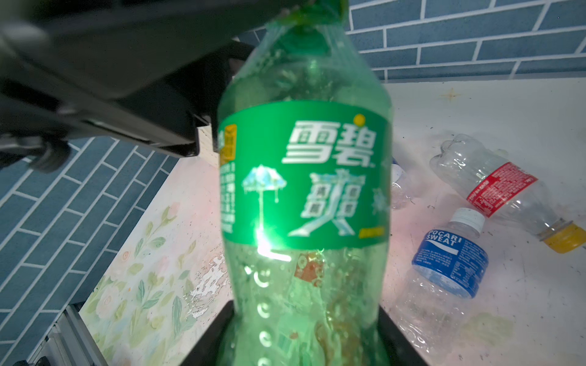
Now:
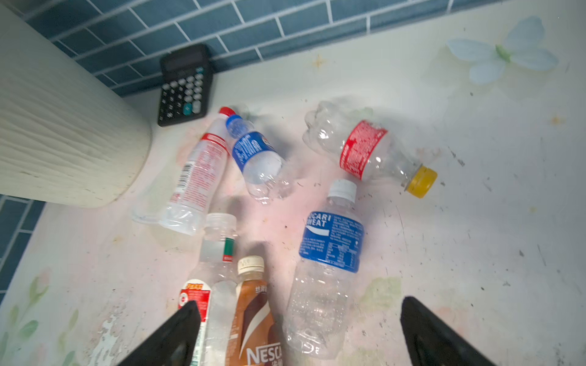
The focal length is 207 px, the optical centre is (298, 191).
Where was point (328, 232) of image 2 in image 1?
[456, 252]
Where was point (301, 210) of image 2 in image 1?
[408, 225]
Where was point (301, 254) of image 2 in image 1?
[419, 263]
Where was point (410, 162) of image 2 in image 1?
[555, 215]
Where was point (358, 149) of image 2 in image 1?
[500, 187]
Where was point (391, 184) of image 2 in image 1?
[519, 230]
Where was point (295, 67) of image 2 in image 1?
[424, 95]
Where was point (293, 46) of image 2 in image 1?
[423, 74]
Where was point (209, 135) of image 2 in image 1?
hidden
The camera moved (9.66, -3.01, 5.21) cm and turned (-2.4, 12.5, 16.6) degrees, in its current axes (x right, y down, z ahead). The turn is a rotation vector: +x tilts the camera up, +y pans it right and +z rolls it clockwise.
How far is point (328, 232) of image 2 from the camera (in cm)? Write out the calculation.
In image 1: (456, 252)
Lens distortion: small
Without the rotation = (456, 252) rotated by (2.4, -12.5, -16.6) degrees = (401, 200)
Shift in x = 401 - 328 = 73 px
Pixels from centre = 401 - 298 = 103 px
Depth = (focal length * move right - pixels from centre * move ahead) / shift = (207 * 9.66 - 103 * 5.21) / 73 = (1999.62 - 536.63) / 73 = 1462.99 / 73 = 20.0 cm
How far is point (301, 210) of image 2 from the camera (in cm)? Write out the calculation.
In image 1: (408, 225)
Lens distortion: small
Without the rotation = (408, 225) rotated by (2.4, -12.5, -16.6) degrees = (359, 190)
Shift in x = 359 - 301 = 58 px
Pixels from centre = 359 - 298 = 61 px
Depth = (focal length * move right - pixels from centre * move ahead) / shift = (207 * 9.66 - 61 * 5.21) / 58 = (1999.62 - 317.81) / 58 = 1681.81 / 58 = 29.0 cm
